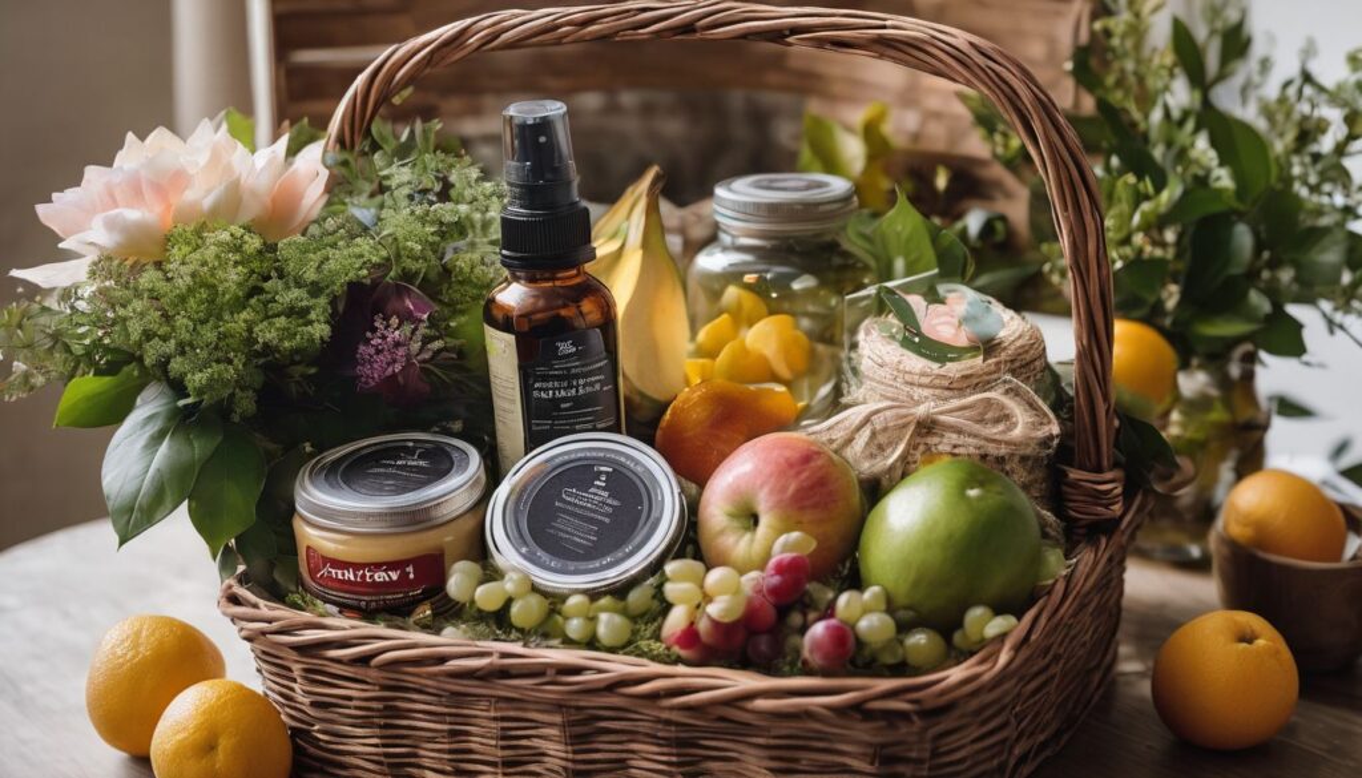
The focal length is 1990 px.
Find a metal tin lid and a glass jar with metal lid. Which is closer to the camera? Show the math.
Metal tin lid: at (585, 514), depth ≈ 87.4 cm
Glass jar with metal lid: at (777, 285), depth ≈ 101.4 cm
Depths: 87.4 < 101.4
Closer to the camera: metal tin lid
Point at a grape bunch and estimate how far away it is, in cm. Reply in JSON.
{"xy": [547, 611], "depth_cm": 84.3}
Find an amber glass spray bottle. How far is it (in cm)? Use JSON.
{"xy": [548, 295], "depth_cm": 89.8}
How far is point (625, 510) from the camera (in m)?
0.872
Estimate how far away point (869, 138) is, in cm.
131.0
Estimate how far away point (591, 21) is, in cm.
94.9
